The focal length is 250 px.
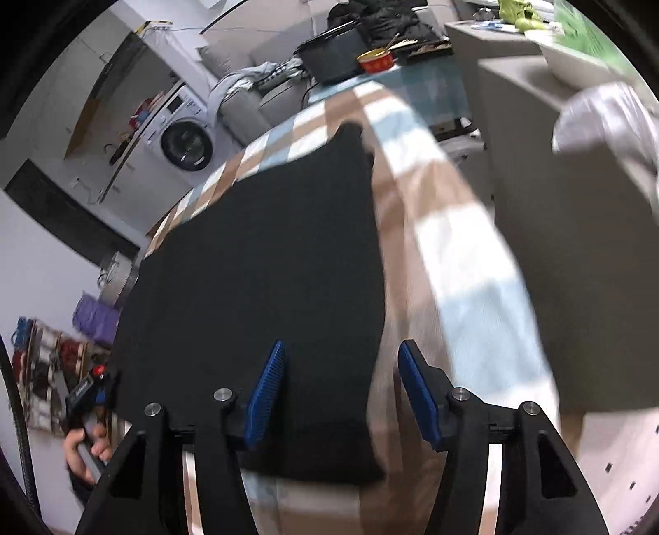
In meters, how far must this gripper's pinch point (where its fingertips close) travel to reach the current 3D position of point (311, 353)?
0.036

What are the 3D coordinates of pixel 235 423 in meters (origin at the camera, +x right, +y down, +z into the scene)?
(-0.032, 0.042, 0.064)

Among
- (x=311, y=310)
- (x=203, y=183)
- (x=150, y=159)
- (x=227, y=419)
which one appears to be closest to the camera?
(x=227, y=419)

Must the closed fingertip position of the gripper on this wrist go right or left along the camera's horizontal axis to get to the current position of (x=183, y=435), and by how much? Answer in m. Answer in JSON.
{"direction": "left", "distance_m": 0.051}

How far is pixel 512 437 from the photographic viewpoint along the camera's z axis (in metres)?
0.056

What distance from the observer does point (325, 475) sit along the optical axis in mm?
117

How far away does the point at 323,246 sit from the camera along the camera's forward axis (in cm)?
20.2

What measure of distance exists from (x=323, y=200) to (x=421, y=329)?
15.4 centimetres

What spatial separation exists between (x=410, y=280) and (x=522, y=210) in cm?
25.2

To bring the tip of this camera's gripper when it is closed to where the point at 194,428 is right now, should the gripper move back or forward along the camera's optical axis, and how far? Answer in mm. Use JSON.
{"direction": "back", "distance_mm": 73}

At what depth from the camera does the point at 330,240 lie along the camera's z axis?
0.203m

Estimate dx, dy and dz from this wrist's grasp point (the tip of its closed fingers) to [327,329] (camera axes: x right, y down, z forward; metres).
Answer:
(-0.009, -0.007, 0.033)

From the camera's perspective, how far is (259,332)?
186 mm

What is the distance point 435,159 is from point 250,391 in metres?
0.231

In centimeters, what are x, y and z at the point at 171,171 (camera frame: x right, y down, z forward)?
(-166.1, -110.6, 189.2)

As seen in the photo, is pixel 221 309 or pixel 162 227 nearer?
pixel 221 309

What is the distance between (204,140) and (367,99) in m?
2.027

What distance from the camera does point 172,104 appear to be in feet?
4.420

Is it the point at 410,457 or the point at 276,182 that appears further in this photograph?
the point at 276,182

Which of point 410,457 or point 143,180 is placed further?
point 143,180

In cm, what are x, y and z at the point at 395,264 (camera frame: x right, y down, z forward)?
(3.8, -1.3, 17.2)

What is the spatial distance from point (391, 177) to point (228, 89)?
1.762m

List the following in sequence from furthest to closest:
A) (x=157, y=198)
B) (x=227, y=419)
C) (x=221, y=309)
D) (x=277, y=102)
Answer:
(x=157, y=198)
(x=277, y=102)
(x=221, y=309)
(x=227, y=419)

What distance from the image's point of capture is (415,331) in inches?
5.68

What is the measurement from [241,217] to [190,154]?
2.283 metres

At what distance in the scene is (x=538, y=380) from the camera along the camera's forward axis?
0.097 m

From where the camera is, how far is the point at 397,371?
0.446ft
